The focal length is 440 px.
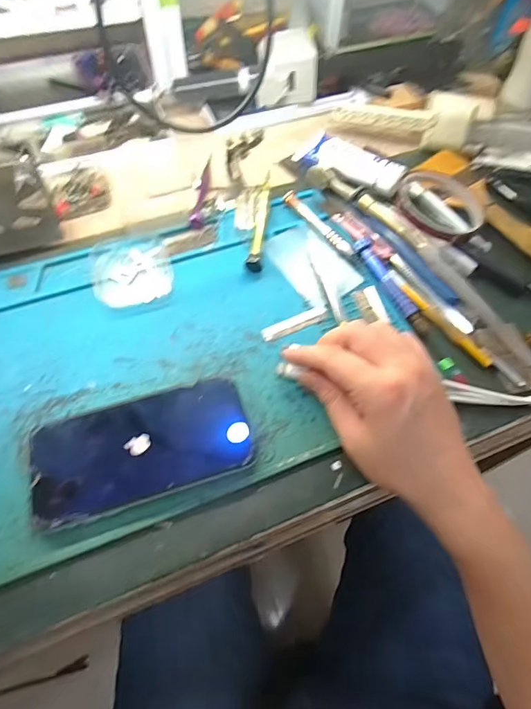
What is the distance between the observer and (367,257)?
0.387 metres

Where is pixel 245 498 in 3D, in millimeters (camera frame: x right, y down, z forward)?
(-13, 96, 294)

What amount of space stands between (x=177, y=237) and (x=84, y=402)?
170mm

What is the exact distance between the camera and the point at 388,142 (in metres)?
0.509

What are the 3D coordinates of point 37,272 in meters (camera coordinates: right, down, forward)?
(-0.197, -0.071, 0.379)

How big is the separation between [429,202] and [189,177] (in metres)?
0.246

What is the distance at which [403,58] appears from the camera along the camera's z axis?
0.521m

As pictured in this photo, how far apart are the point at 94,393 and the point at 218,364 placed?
3.71 inches

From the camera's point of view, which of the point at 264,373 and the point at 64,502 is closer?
the point at 64,502

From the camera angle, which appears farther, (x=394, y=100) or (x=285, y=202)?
(x=394, y=100)

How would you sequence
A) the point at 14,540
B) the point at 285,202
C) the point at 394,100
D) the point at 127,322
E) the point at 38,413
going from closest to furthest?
the point at 14,540 → the point at 38,413 → the point at 127,322 → the point at 285,202 → the point at 394,100

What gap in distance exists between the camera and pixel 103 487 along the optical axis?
0.939 ft

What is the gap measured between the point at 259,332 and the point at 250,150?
0.236m

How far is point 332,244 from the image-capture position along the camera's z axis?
39.9 centimetres

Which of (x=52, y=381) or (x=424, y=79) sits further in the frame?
(x=424, y=79)

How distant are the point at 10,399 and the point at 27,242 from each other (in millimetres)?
149

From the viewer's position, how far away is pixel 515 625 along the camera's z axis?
0.261 m

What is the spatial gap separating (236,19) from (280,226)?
330 mm

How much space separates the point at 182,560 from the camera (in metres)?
0.276

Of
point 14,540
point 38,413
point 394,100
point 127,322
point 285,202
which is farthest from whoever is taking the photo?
point 394,100

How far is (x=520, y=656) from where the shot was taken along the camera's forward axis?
0.267 m

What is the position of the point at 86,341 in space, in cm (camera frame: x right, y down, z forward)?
(-14.2, -1.0, 34.8)

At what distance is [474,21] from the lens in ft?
1.614
